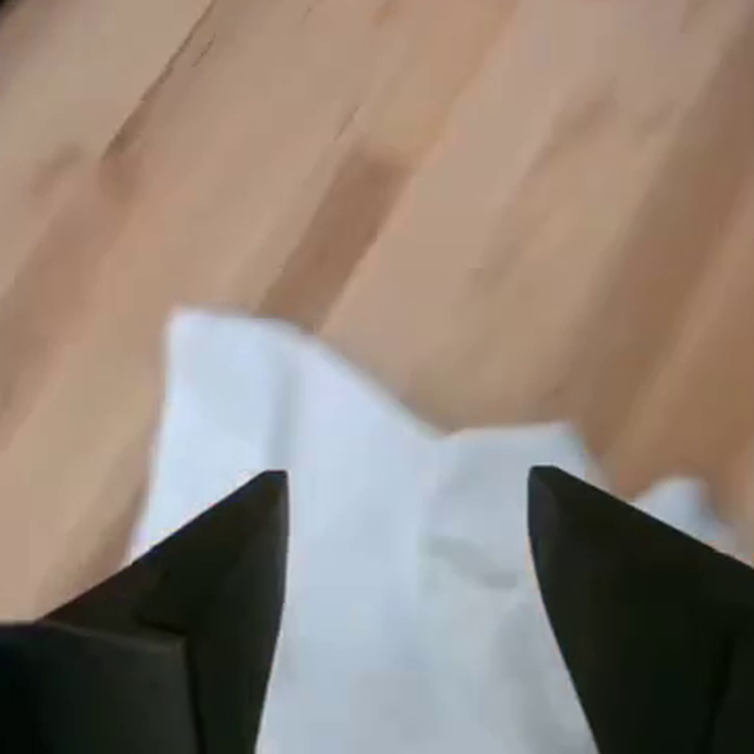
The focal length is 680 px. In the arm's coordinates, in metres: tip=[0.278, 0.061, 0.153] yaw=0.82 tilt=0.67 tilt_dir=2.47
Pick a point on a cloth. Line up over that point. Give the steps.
Cloth: at (392, 566)
Going straight down, the gripper lands at: (408, 560)
Error right in the picture ≈ -0.005 m
Error up in the picture ≈ -0.002 m
Picture right, in the arm's axes = (cos(yaw), sin(yaw)) = (cos(0.82), sin(0.82)) = (0.682, 0.731)
Picture up, in the arm's axes = (-sin(yaw), cos(yaw)) = (-0.731, 0.682)
Move = error right × picture right + error up × picture up = -0.005 × (0.682, 0.731) + (-0.002) × (-0.731, 0.682) = (-0.002, -0.005) m
Target = tip + move = (0.278, 0.061) + (-0.002, -0.005) = (0.276, 0.056) m
Distance to move = √((-0.002)² + (-0.005)²) = 0.005 m
Lined up before moving (within 0.02 m)? 0.005 < 0.02, so yes
